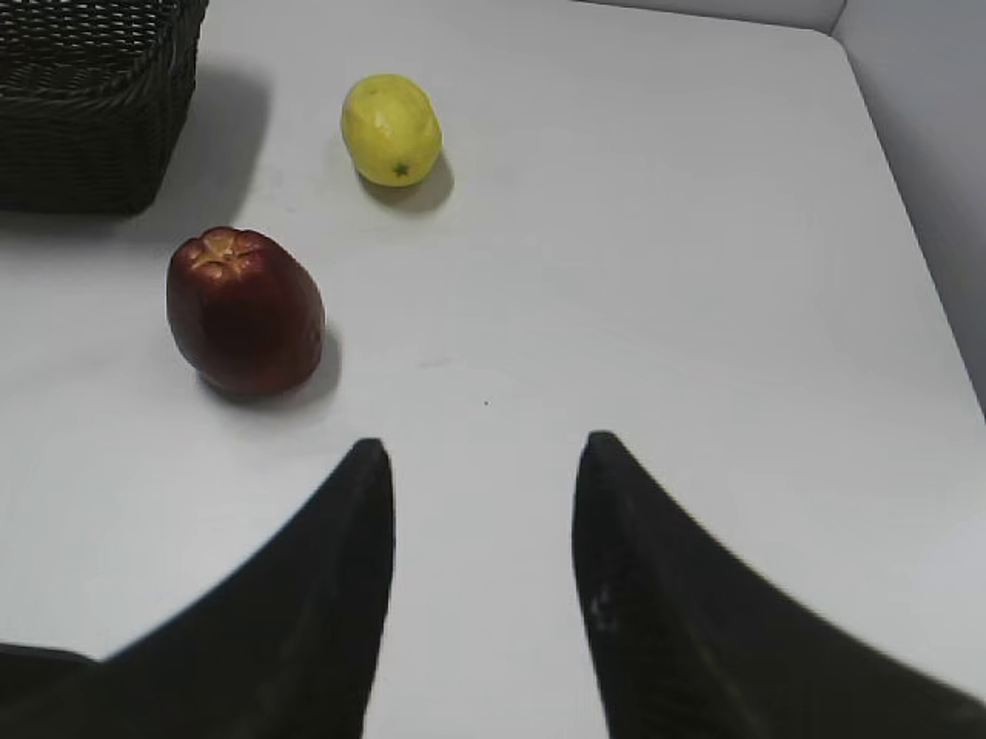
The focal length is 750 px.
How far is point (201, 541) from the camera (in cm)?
36.7
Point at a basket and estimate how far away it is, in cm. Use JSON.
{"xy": [83, 108], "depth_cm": 41.3}
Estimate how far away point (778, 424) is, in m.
0.406
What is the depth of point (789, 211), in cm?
51.4
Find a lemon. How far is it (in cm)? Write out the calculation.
Position in the image: (392, 128)
Edges: (373, 75), (410, 186)
Size in the image = √((410 − 373)² + (186 − 75)²) = 117 px
Real size ≈ 7.8 cm
Distance from the camera = focal length × real size ÷ size in the image = 750 × 7.8 ÷ 117 = 50.0 cm
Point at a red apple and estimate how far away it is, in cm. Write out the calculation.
Position in the image: (244, 311)
Edges: (215, 228), (275, 395)
Size in the image = √((275 − 215)² + (395 − 228)²) = 177 px
Real size ≈ 9.0 cm
Distance from the camera = focal length × real size ÷ size in the image = 750 × 9.0 ÷ 177 = 38.1 cm
